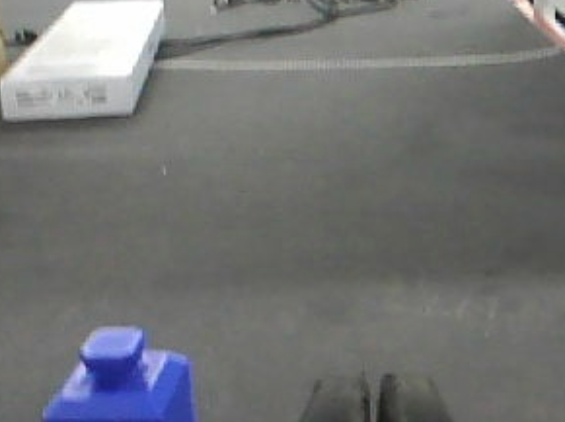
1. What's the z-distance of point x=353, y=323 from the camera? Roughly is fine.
57 centimeters
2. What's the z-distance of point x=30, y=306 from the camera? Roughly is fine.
62 centimeters
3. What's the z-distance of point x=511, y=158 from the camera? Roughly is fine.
86 centimeters
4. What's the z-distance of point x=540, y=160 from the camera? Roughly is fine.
85 centimeters
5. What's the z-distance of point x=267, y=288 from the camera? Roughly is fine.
63 centimeters
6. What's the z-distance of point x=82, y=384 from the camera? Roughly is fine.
38 centimeters
